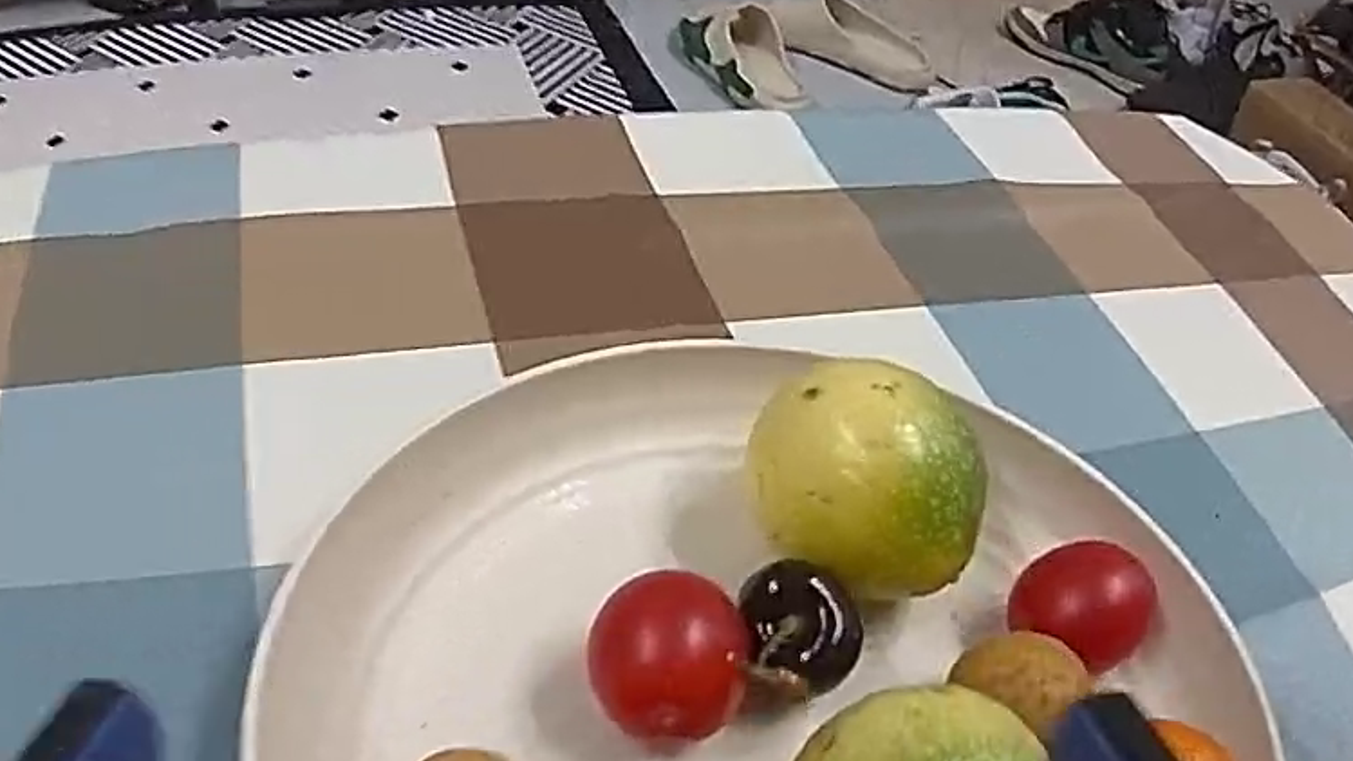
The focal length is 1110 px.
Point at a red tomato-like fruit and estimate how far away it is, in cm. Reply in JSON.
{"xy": [667, 653], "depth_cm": 19.2}
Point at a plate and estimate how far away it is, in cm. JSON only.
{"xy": [436, 620], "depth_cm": 22.2}
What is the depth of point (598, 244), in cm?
33.5
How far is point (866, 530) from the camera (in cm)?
21.3
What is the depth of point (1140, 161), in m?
0.432
